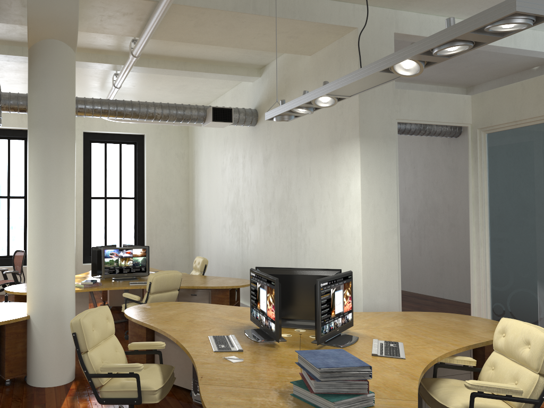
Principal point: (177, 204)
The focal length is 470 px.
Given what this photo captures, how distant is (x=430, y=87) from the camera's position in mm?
9507

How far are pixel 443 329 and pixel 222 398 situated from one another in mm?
2730

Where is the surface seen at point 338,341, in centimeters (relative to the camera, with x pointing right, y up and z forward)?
(131, -113, 386)

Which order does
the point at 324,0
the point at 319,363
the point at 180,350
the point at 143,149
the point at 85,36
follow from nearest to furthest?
the point at 319,363 → the point at 180,350 → the point at 324,0 → the point at 85,36 → the point at 143,149

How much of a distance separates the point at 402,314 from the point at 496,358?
1482 mm

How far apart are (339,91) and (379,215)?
7.67 ft

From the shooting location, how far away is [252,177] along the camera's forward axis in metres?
8.76

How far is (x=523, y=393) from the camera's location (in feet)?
10.2

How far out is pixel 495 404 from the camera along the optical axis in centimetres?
318

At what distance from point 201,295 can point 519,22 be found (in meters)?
5.63

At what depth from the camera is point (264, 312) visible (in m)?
4.07

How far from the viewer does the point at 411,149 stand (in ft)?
36.7

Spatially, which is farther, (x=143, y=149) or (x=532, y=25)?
(x=143, y=149)

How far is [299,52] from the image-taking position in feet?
22.1

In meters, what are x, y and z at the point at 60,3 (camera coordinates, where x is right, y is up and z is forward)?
(-1.22, 2.08, 4.90)

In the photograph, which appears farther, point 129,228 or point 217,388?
point 129,228

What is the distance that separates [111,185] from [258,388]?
1750cm

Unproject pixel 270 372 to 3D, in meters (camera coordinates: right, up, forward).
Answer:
(0.62, -1.13, 3.16)

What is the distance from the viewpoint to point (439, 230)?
10.4 metres

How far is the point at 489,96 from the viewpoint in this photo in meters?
6.09

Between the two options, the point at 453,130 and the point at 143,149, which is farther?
the point at 143,149

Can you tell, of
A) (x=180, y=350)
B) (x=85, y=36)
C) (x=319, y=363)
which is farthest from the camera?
(x=85, y=36)

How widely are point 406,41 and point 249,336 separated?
5517 millimetres
